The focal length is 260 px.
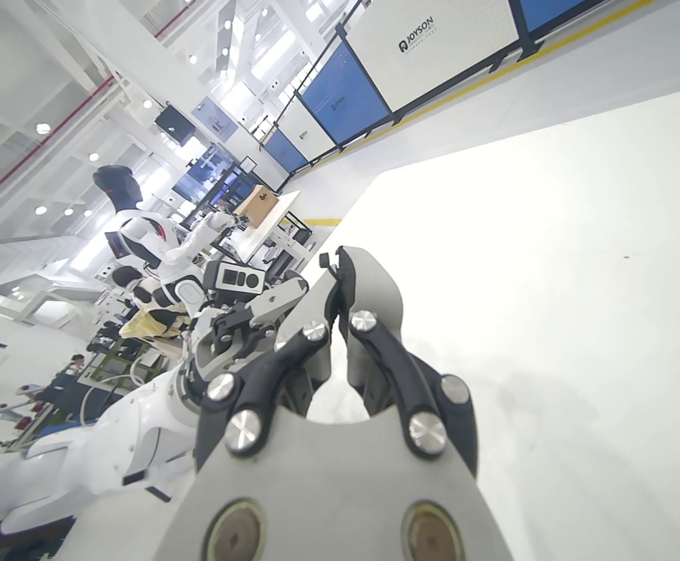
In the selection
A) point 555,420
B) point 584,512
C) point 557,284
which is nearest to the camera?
point 584,512

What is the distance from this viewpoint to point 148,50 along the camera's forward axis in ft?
12.773

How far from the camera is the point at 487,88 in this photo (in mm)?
1851

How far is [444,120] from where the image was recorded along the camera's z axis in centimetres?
204.3

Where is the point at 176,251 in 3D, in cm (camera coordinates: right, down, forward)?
(-95.9, -9.4, 133.3)

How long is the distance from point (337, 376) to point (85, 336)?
564.4 centimetres

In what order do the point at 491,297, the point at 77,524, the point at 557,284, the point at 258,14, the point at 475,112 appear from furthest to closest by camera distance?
the point at 258,14 → the point at 77,524 → the point at 475,112 → the point at 491,297 → the point at 557,284

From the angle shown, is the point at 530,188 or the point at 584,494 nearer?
the point at 584,494

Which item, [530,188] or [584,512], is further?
[530,188]

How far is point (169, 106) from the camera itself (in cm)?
442.6

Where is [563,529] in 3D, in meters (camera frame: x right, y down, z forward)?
(0.137, 0.166, 0.149)

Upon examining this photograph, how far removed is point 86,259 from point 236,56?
4908 mm

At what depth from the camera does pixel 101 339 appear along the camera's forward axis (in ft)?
12.100

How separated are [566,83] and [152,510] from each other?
3.890 metres

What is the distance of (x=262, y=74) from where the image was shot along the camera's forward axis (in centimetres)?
471.7

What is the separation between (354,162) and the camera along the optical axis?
3.098 meters

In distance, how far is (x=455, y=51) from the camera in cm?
201.3

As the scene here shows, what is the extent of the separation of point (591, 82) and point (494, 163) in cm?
148.5

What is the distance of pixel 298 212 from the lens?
11.560 ft

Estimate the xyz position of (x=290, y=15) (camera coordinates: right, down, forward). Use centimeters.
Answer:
(-97.7, -440.0, 414.2)

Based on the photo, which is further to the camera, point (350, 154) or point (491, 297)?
point (350, 154)

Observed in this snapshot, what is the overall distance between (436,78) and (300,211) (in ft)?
7.156

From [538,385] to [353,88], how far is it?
3.513 metres
